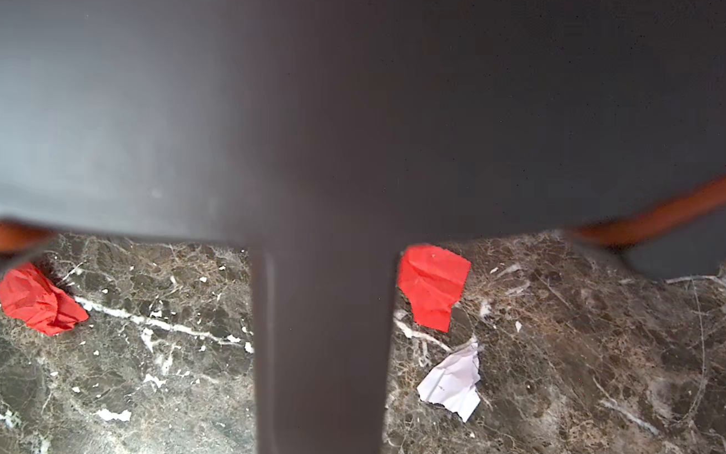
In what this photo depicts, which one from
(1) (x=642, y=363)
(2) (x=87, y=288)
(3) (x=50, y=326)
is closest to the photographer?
(3) (x=50, y=326)

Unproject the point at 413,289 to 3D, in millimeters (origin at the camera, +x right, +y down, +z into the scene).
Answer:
(42, 54, 334)

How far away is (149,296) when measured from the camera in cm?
32.2

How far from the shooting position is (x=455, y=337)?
0.334 meters

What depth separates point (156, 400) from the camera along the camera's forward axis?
294 mm

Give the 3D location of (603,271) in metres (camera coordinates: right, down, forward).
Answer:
(0.210, 0.040, 0.364)

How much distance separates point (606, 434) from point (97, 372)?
0.441 metres

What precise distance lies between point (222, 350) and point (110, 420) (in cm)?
11.3

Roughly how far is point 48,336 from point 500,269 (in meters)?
0.422

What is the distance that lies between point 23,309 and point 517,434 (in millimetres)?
447

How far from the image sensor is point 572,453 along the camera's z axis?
0.312m

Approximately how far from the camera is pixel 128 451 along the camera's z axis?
278 millimetres

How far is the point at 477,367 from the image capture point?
12.57 inches

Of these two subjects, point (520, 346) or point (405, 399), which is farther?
point (520, 346)

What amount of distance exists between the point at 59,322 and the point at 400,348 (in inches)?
12.19

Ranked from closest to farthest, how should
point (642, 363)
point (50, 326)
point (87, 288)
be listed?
1. point (50, 326)
2. point (87, 288)
3. point (642, 363)

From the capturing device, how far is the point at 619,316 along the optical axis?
0.352 meters

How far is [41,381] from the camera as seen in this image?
0.289 m

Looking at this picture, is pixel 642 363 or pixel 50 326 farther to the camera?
pixel 642 363

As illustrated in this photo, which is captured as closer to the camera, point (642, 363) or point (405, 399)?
point (405, 399)

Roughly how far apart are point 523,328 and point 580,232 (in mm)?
302

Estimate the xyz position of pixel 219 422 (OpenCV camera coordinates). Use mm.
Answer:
(-124, 158, 294)

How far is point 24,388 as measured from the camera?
286mm
